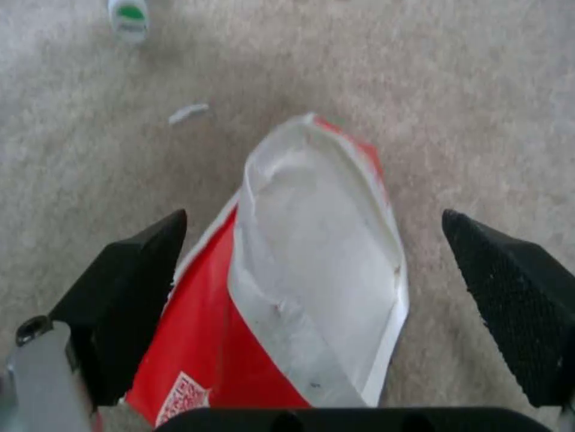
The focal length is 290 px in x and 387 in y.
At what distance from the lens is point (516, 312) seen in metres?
0.08

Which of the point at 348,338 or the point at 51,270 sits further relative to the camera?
the point at 51,270

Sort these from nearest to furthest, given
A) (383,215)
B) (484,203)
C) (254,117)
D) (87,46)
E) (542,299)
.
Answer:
1. (542,299)
2. (383,215)
3. (484,203)
4. (254,117)
5. (87,46)

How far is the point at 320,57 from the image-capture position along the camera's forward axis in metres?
0.25

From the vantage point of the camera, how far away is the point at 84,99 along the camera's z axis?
0.801 ft

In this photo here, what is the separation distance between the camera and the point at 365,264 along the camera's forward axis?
0.491 feet

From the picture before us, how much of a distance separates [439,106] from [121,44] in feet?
0.95

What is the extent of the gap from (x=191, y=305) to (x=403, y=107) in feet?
0.60

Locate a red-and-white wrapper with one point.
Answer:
(299, 282)

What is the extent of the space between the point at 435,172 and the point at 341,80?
9.3 cm

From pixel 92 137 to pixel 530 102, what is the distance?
33.4 centimetres

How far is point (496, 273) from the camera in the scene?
8.9 cm

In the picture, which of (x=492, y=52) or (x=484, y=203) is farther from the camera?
(x=492, y=52)

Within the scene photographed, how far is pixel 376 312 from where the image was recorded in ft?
0.47

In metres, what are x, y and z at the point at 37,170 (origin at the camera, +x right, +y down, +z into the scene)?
(-0.183, -0.026, 0.210)

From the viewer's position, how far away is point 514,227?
0.17 meters

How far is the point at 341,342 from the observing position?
0.13 meters

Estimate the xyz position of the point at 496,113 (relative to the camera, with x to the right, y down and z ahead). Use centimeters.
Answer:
(15.4, -5.8, 21.3)
